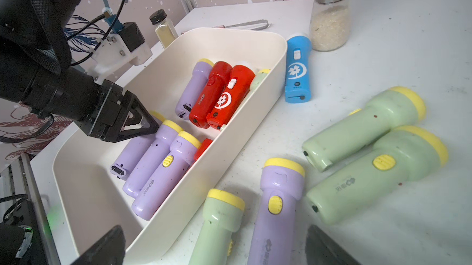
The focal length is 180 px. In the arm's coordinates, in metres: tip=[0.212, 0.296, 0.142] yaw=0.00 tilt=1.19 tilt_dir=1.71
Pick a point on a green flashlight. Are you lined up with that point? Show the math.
Green flashlight: pixel (216, 237)
Where the gripper would land if it went straight down: (250, 261)
Error right in the image ~ -0.032 m
Error up in the image ~ 0.020 m
Image right, in the arm's axes = (cos(yaw), sin(yaw)) = (cos(0.00), sin(0.00)) = (1.000, 0.000)
Image up, in the arm's axes = (-sin(yaw), cos(yaw)) = (0.000, 1.000)
Move = error right * image right + error up * image up = -0.032 * (1.000, 0.000) + 0.020 * (0.000, 1.000) = (-0.032, 0.020) m
Target = tip + move = (0.212, 0.296) + (-0.032, 0.020) = (0.180, 0.316) m
Distance to move = sqrt((-0.032)**2 + 0.020**2) = 0.038 m
Lined up (within 0.02 m)? 0.038 >= 0.02, so no
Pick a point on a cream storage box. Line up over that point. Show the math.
Cream storage box: pixel (252, 97)
Where the gripper would land if it went straight down: (250, 261)
Error right in the image ~ 0.028 m
Error up in the image ~ 0.151 m
Image right, in the arm's axes = (cos(yaw), sin(yaw)) = (cos(0.00), sin(0.00)) = (1.000, 0.000)
Image up, in the arm's axes = (-sin(yaw), cos(yaw)) = (0.000, 1.000)
Move = error right * image right + error up * image up = 0.028 * (1.000, 0.000) + 0.151 * (0.000, 1.000) = (0.028, 0.151) m
Target = tip + move = (0.212, 0.296) + (0.028, 0.151) = (0.240, 0.447) m
Distance to move = sqrt(0.028**2 + 0.151**2) = 0.154 m
Lined up before the move (within 0.02 m)? 0.154 >= 0.02, so no
